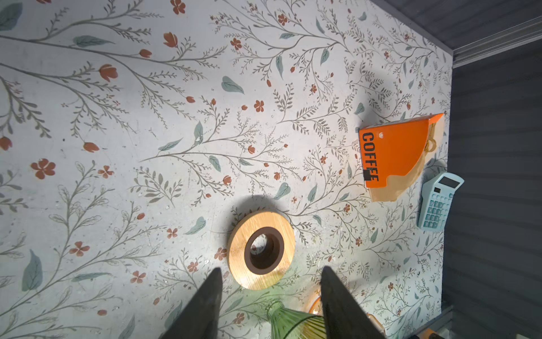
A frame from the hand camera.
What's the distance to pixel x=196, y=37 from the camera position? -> 0.236 metres
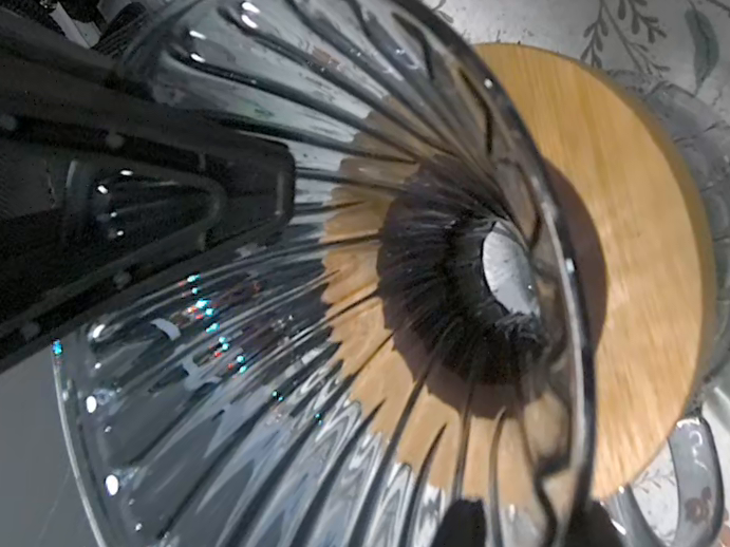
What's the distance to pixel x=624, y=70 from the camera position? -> 0.235 metres
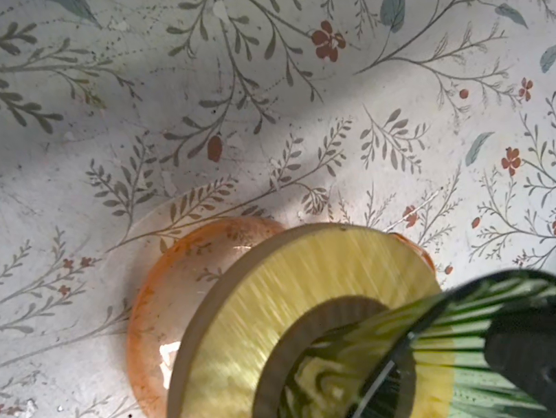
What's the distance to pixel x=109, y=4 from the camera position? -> 0.193 metres
